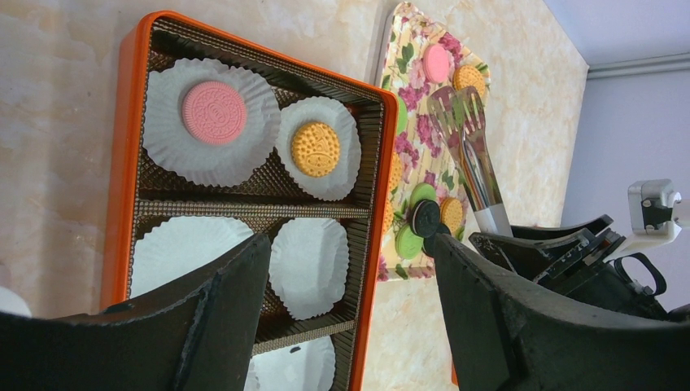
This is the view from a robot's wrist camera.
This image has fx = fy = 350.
**Can the hand, opened 0.08m, get around the pink cookie at (214, 110)? Yes or no?**
Yes

**What's the spatial distance between the orange cookie at (315, 140) and the flowered tray at (412, 32)?**
0.190m

**Which of the paper liner at (211, 164) and the orange cookie at (315, 140) is at the greater distance from the camera?**
The orange cookie

**Report the point-to-point distance between the pink cookie at (214, 110) and the paper liner at (211, 164).**
0.039m

